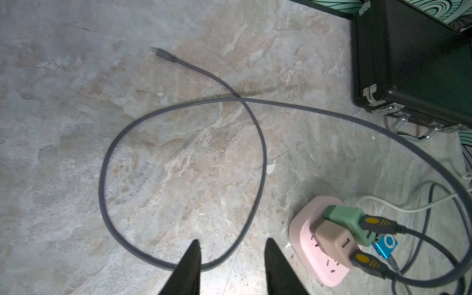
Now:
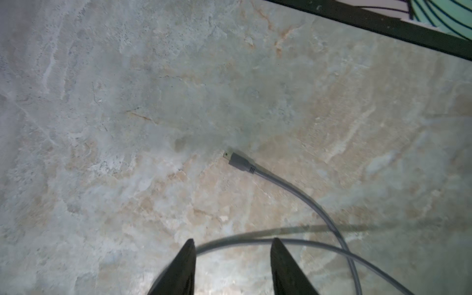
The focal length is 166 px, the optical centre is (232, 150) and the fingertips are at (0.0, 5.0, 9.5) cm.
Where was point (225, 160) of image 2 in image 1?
[154, 56]
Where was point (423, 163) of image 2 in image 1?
[280, 55]
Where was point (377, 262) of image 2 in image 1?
[267, 113]
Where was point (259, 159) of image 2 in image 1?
[178, 55]
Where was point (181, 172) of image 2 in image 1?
[121, 65]
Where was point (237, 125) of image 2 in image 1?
[158, 34]
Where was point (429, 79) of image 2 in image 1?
[273, 10]
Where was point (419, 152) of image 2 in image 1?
[277, 49]
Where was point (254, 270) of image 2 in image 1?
[189, 126]
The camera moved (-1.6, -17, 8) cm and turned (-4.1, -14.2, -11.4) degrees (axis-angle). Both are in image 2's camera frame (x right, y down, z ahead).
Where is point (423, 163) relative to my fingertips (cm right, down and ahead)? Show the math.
Same point in image 1: (280, 55)
Lens distortion: small, but non-square pixels can throw off triangulation
Depth ~ 17.8 cm
Right of the camera ~ 20.6 cm
Down from the camera ~ 1.3 cm
From the fingertips = (right, down, depth) - fingertips = (20.6, 1.3, 17.8) - (0.0, 5.0, 9.5) = (20.6, -3.7, 8.3) cm
Between the fingers? no
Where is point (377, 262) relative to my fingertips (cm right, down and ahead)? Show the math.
Same point in image 1: (267, 113)
Lens distortion: small
With the camera's turn undone = (267, 113) rotated by (4.1, 14.2, 11.4) degrees = (323, 109)
Disparity in y = 109 - 262 = -153 px
Pixels from centre = 109 - 150 = -41 px
Depth = (focal length * move down - pixels from centre * move ahead) / disparity = (166 * (-17) - (-41) * 8) / (-153) = (-2822 - (-328)) / (-153) = -2494 / (-153) = 16.3 cm
Right of the camera ~ 14.4 cm
Down from the camera ~ 10.3 cm
From the fingertips = (right, down, depth) - fingertips = (14.4, 10.3, 16.3) - (0.0, 5.0, 9.5) = (14.4, 5.3, 6.8) cm
Between the fingers? no
